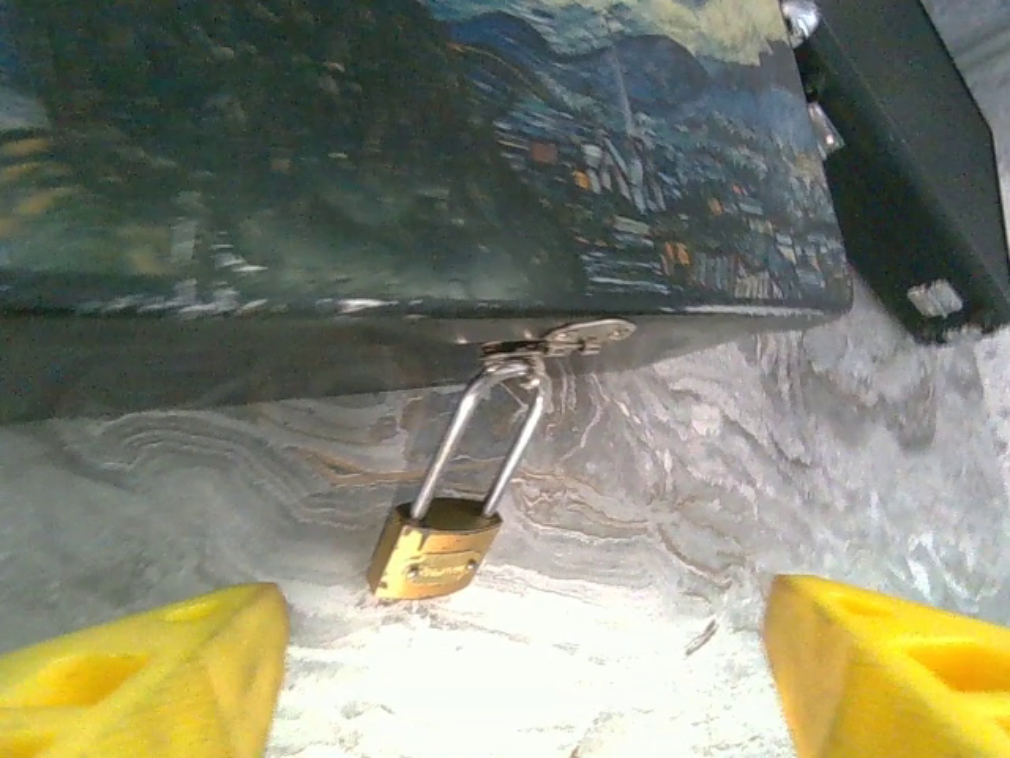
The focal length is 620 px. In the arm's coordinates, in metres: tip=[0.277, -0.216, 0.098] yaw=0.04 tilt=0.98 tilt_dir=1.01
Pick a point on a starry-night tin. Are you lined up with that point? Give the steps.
Starry-night tin: pixel (396, 142)
Spot straight below the gripper: (305, 597)
Offset right in the image ~ -0.027 m (measured in the arm's xy plane; from this camera angle, the point appears right of the landing spot)
Offset up in the image ~ 0.068 m
Image right, in the arm's axes = (cos(yaw), sin(yaw)) = (cos(0.04), sin(0.04)) = (0.999, 0.040)
Image up, in the arm's axes = (-sin(yaw), cos(yaw)) = (-0.040, 0.999)
Move = offset right * image right + offset up * image up = -0.027 * (0.999, 0.040) + 0.068 * (-0.040, 0.999) = (-0.030, 0.067) m
Goal = tip + move = (0.277, -0.216) + (-0.030, 0.067) = (0.247, -0.149) m
Length of the move = sqrt((-0.030)**2 + 0.067**2) = 0.073 m
Lined up (within 0.02 m)? 0.073 >= 0.02, so no
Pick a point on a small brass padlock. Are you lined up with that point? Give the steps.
Small brass padlock: pixel (430, 550)
Spot straight below the gripper: (305, 597)
Offset right in the image ~ 0.022 m
Offset up in the image ~ 0.011 m
Image right, in the arm's axes = (cos(yaw), sin(yaw)) = (cos(0.04), sin(0.04)) = (0.999, 0.040)
Image up, in the arm's axes = (-sin(yaw), cos(yaw)) = (-0.040, 0.999)
Move = offset right * image right + offset up * image up = 0.022 * (0.999, 0.040) + 0.011 * (-0.040, 0.999) = (0.022, 0.012) m
Goal = tip + move = (0.277, -0.216) + (0.022, 0.012) = (0.299, -0.204) m
Length of the move = sqrt(0.022**2 + 0.012**2) = 0.025 m
Lined up (within 0.02 m)? 0.025 >= 0.02, so no
